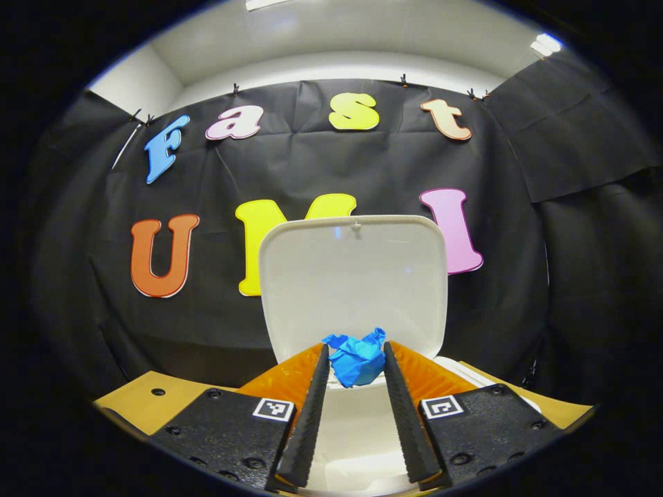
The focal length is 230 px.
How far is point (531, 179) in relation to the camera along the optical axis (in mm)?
500

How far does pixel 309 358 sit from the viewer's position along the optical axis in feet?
0.389

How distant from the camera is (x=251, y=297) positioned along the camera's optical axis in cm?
54.1

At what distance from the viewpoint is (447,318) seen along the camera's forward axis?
54.7cm

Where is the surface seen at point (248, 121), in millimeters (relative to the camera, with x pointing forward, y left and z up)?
(650, 322, 526)

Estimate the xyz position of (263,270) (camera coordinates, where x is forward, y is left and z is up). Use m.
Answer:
(0.181, 0.058, -0.020)

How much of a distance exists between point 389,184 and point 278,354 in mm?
588

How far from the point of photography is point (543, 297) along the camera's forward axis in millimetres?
437

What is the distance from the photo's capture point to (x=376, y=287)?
0.180 meters

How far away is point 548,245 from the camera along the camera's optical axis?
0.456 metres

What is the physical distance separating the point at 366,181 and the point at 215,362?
743 millimetres

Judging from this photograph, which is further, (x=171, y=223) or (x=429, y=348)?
(x=171, y=223)

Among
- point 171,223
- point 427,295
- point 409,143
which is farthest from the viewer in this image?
point 409,143

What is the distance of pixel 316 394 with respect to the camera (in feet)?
0.264

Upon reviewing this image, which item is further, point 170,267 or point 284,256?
point 170,267

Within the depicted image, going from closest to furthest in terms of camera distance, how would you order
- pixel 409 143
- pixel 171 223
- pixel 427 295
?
1. pixel 427 295
2. pixel 171 223
3. pixel 409 143

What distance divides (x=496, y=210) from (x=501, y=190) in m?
0.092

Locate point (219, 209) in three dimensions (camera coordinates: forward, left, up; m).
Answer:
(0.589, 0.334, 0.131)

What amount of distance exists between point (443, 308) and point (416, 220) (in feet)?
0.317

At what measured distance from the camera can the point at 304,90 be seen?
676mm

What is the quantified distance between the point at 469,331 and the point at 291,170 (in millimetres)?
764

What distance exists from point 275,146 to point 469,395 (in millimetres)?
768

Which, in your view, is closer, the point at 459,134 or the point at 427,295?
the point at 427,295
